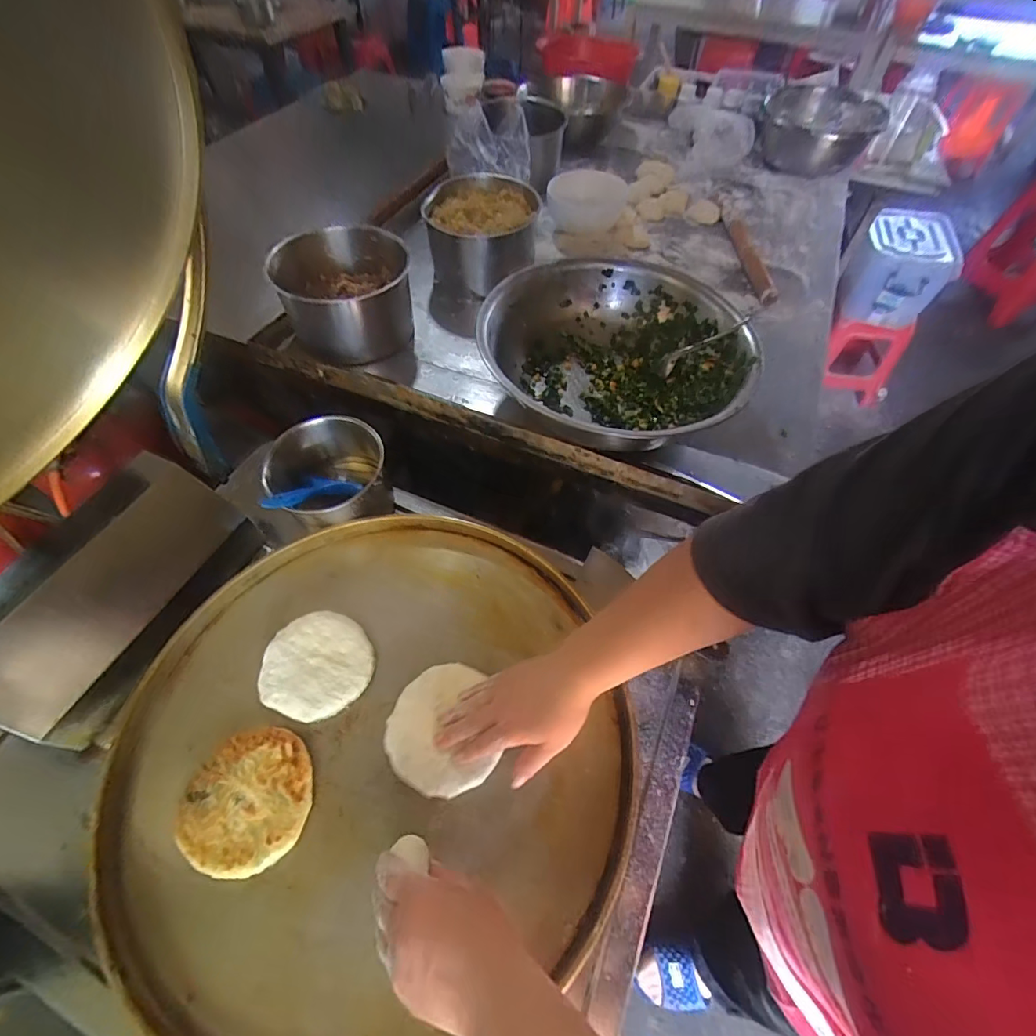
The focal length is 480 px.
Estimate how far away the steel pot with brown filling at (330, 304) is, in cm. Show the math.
Opposite edges: (265, 272), (409, 272)
True size ≈ 23.3 cm
Size in the image = 409 - 265 = 144 px
Distance from the camera = focal length · true size / size in the image = 480 · 23.3 / 144 = 77.7 cm
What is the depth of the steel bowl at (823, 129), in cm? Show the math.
Opposite edges: (758, 123), (887, 123)
True size ≈ 32.9 cm
Size in the image = 887 - 758 = 129 px
Distance from the camera = focal length · true size / size in the image = 480 · 32.9 / 129 = 122.4 cm
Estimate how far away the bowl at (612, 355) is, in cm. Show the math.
Opposite edges: (480, 355), (762, 355)
True size ≈ 41.6 cm
Size in the image = 762 - 480 = 282 px
Distance from the camera = focal length · true size / size in the image = 480 · 41.6 / 282 = 70.8 cm
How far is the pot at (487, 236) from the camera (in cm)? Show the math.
Opposite edges: (480, 173), (480, 300)
True size ≈ 23.6 cm
Size in the image = 300 - 173 = 127 px
Distance from the camera = focal length · true size / size in the image = 480 · 23.6 / 127 = 89.2 cm
